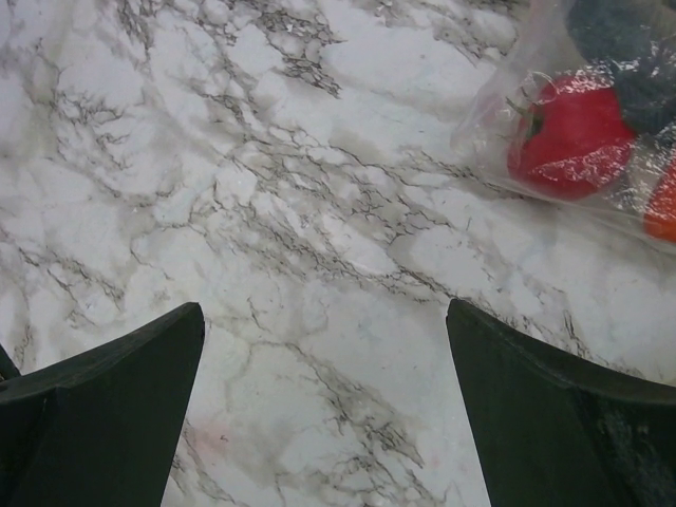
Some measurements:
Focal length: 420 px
distance camera to the spot at pixel 408,191	34 cm
Distance (the spot at pixel 37,363, the spot at pixel 132,154)	21 cm
the spot at pixel 266,435–the spot at pixel 23,294 distance	27 cm
distance from camera to the spot at pixel 266,435	32 cm
the spot at pixel 578,148 depth estimate	26 cm
the spot at pixel 578,148 to the spot at pixel 408,191 straight line	13 cm
